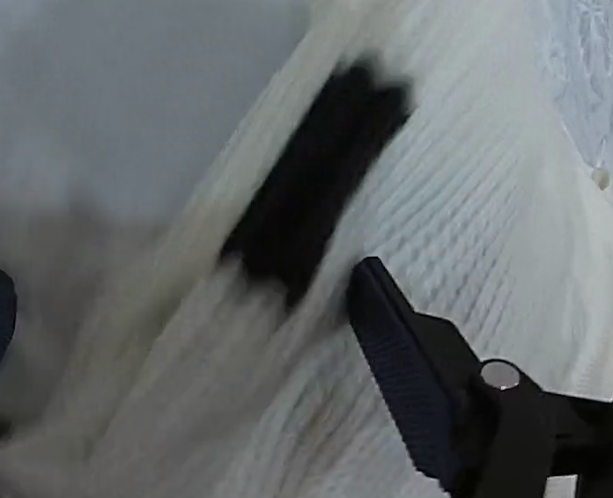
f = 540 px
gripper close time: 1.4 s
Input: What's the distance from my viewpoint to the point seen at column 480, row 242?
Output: About 0.164 m from the camera.
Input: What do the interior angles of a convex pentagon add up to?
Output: 540 degrees
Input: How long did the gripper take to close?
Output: The gripper took 1.4 s to close.
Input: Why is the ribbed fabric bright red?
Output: It isn't red, the ribbed fabric is white or cream.
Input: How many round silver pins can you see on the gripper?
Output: Just one
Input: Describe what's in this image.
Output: A close, slightly blurry view of cream ribbed fabric with a dark patch on it, and a black gripper finger reaching in from the lower right.
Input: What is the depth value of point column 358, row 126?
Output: 0.140 m from the camera.
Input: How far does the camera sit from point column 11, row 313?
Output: About 0.105 m.
